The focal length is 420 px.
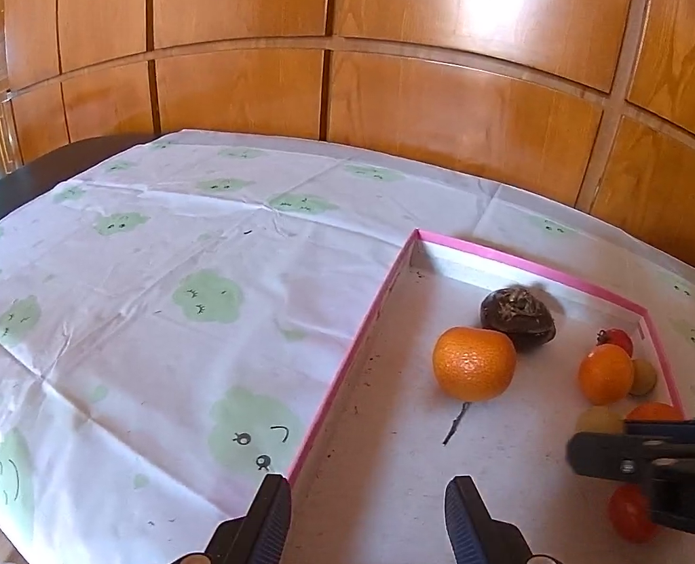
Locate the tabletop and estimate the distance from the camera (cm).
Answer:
[132,283], 28.7 cm

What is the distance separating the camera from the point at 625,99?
0.40m

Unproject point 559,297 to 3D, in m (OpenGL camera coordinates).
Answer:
(0.153, -0.005, -0.276)

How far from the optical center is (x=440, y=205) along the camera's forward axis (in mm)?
413

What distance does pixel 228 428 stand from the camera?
0.602 feet

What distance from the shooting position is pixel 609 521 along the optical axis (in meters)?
0.14

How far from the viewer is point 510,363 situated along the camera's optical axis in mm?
186

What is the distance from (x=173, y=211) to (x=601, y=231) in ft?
1.54

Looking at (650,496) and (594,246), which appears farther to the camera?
(594,246)

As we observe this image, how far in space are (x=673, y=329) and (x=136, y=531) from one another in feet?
1.39

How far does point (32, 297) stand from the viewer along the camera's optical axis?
0.28 metres

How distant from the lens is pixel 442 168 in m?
0.52

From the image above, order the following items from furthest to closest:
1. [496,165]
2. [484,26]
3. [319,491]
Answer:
[496,165], [484,26], [319,491]

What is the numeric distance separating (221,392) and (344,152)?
16.34 inches

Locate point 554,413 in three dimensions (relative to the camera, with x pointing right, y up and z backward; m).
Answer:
(0.113, -0.067, -0.199)

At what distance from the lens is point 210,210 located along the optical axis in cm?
38.5

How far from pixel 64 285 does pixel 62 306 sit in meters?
0.03

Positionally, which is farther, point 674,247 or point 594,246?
point 674,247
